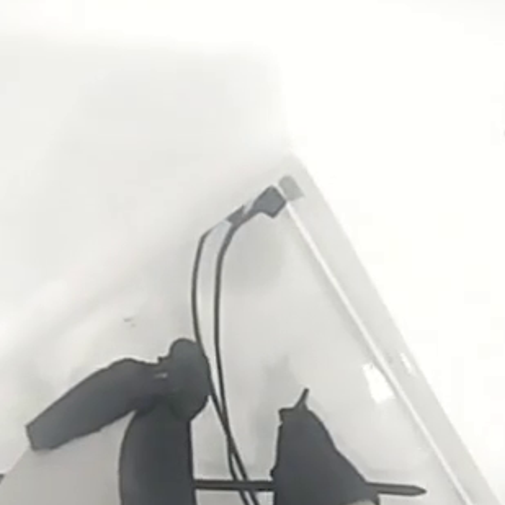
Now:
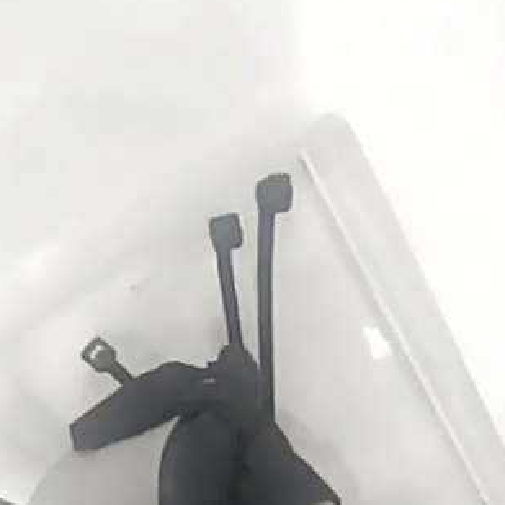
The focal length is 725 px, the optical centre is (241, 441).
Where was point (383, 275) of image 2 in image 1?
[351, 300]
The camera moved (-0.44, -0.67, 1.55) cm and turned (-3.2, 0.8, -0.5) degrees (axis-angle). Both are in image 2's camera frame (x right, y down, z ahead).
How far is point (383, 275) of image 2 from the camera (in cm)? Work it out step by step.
Same point in image 1: (351, 300)
Lens distortion: small
Without the rotation = (351, 300) rotated by (3.2, -0.8, 0.5) degrees = (343, 259)
Disparity in x = 343 - 383 = -40 px
Pixels from centre = 343 - 241 = 102 px
Depth = (focal length · move right - pixels from centre · move ahead) / disparity = (725 · (-0.44) - 102 · 1.55) / (-40) = (-319 - 158.1) / (-40) = -477.1 / (-40) = 11.9 cm
